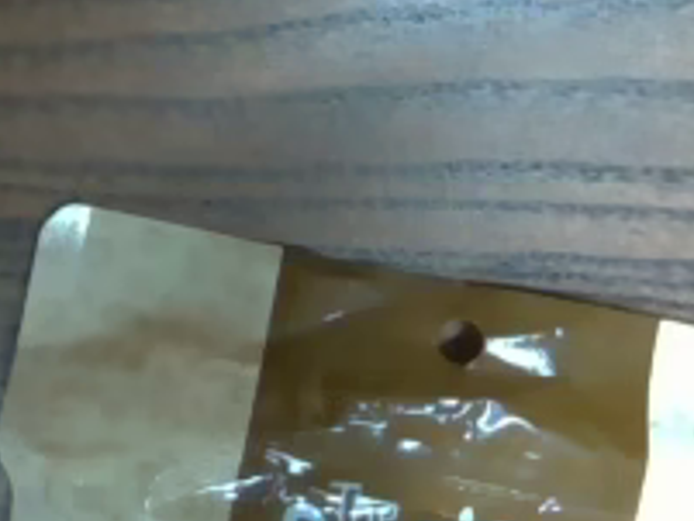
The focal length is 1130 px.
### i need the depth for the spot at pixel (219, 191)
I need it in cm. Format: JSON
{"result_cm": 20.1}

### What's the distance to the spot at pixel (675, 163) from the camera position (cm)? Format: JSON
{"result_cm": 20.9}

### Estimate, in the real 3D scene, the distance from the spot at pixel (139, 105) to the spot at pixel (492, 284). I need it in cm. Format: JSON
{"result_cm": 7.2}

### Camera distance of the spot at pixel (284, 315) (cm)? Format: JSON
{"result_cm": 20.3}

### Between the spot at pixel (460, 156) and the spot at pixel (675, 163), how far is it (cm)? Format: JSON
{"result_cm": 3.8}

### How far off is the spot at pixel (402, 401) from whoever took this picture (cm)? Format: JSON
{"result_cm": 20.3}

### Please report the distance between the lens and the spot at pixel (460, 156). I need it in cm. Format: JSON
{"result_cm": 20.5}

